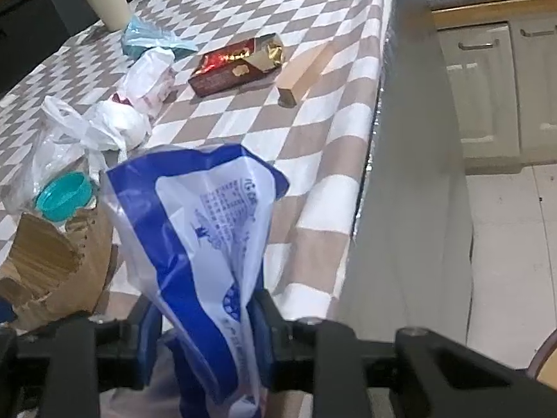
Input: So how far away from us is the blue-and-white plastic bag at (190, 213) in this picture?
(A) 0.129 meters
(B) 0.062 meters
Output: (A) 0.129 meters
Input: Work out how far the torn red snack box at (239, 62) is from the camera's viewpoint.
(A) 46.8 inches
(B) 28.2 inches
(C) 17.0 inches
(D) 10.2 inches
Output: (C) 17.0 inches
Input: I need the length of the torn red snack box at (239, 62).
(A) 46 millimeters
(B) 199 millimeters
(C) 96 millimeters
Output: (C) 96 millimeters
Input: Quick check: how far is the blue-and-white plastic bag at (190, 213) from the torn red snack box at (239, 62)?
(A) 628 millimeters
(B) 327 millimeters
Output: (B) 327 millimeters
